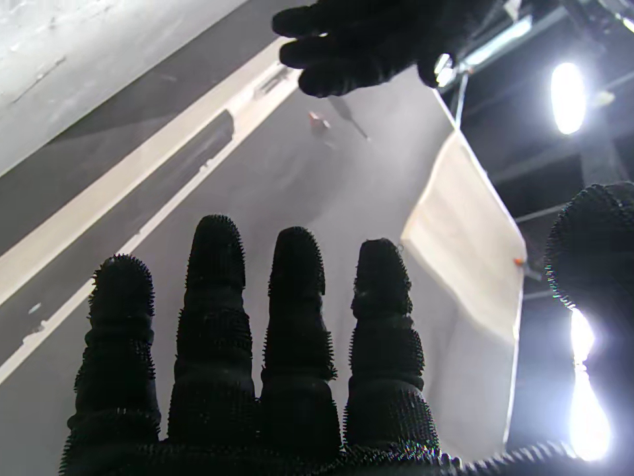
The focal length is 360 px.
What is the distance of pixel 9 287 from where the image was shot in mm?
380

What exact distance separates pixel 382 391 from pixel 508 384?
1108mm

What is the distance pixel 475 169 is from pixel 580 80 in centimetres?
277.7

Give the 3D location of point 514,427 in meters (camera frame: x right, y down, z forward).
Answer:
(0.518, 0.499, 0.983)

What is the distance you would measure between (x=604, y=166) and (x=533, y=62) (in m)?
1.29

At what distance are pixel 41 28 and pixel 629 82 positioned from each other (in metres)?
4.17

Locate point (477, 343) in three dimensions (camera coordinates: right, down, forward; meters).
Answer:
(0.412, 0.274, 0.969)

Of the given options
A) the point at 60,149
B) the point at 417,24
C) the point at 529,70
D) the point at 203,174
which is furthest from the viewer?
the point at 529,70

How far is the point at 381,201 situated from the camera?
0.85m

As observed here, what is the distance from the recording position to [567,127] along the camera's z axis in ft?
10.03

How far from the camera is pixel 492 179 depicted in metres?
3.47

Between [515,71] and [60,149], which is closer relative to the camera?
[60,149]

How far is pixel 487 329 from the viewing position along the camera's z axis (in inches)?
39.97

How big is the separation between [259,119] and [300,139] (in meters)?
0.10

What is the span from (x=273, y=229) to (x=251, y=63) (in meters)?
0.33

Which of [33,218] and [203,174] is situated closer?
[33,218]

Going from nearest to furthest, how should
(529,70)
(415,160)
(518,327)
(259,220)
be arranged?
1. (259,220)
2. (415,160)
3. (518,327)
4. (529,70)

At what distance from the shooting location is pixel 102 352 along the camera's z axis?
0.296 ft

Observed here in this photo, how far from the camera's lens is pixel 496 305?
3.538 feet

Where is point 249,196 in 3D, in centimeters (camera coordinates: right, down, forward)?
(-11.9, -7.3, 62.7)

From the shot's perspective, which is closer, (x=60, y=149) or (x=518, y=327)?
(x=60, y=149)

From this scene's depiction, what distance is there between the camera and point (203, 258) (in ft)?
0.33

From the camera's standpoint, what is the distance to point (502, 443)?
929 mm
